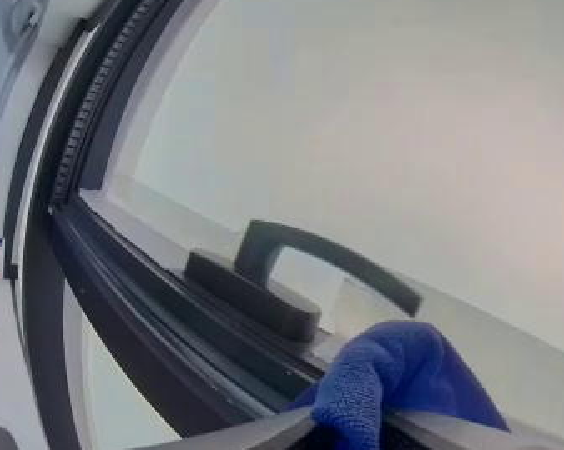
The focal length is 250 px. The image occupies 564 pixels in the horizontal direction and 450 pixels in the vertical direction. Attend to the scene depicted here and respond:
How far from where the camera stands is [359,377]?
7.7 cm

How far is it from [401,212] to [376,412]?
12.7cm

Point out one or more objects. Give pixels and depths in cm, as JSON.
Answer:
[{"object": "frame rail", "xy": [141, 335], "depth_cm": 15.3}, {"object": "handle", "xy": [259, 249], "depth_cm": 17.3}, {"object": "cloth", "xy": [396, 389], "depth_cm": 7.7}]

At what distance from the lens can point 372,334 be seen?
0.093 m

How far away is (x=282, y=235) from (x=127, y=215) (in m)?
0.282

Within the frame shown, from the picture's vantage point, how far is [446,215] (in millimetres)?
140

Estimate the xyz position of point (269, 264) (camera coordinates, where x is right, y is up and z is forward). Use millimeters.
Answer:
(-9, -26, 171)

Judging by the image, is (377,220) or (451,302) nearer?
(451,302)

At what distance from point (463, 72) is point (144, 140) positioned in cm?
39.9

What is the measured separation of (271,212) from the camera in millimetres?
217

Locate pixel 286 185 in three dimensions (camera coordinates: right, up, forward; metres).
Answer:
(0.003, 0.032, 0.213)

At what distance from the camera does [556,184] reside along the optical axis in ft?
0.338

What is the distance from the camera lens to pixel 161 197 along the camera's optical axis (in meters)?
0.321

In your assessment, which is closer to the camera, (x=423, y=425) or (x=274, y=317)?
(x=423, y=425)

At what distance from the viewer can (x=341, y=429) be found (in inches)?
2.60

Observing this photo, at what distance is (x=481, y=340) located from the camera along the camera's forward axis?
110 millimetres

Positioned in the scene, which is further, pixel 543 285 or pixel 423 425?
pixel 543 285

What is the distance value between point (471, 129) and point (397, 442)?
0.620 feet
